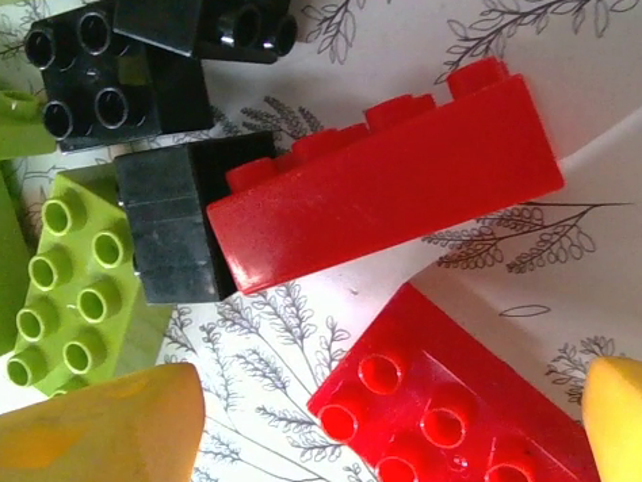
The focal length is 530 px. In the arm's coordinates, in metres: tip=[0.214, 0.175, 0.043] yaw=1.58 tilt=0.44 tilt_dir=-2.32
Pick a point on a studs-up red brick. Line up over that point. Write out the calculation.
Studs-up red brick: at (453, 424)
Spot straight below the gripper: (415, 352)
Gap right in the picture ≈ 0.008 m
Gap up in the picture ≈ -0.014 m
Picture right, in the arm's axes = (cos(yaw), sin(yaw)) = (cos(1.58), sin(1.58)) = (-0.009, 1.000)
Picture up, in the arm's axes = (-sin(yaw), cos(yaw)) = (-1.000, -0.009)
Move = gap right × picture right + gap up × picture up = 0.008 × (-0.009, 1.000) + (-0.014) × (-1.000, -0.009) = (0.014, 0.008) m
New position = tip + move = (0.214, 0.175) + (0.014, 0.008) = (0.228, 0.183) m
Distance to move = √(0.014² + 0.008²) = 0.016 m
Lined up before moving (within 0.02 m)? 0.016 < 0.02, so yes
